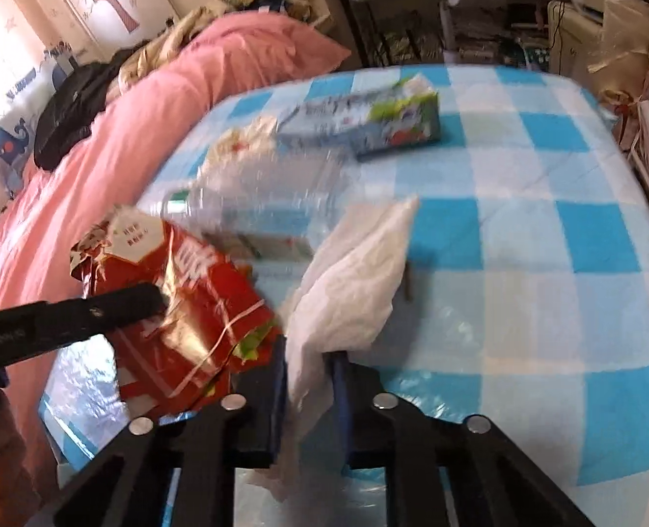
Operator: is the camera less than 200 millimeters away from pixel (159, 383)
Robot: yes
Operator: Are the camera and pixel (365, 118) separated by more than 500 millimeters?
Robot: no
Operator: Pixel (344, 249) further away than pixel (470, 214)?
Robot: no
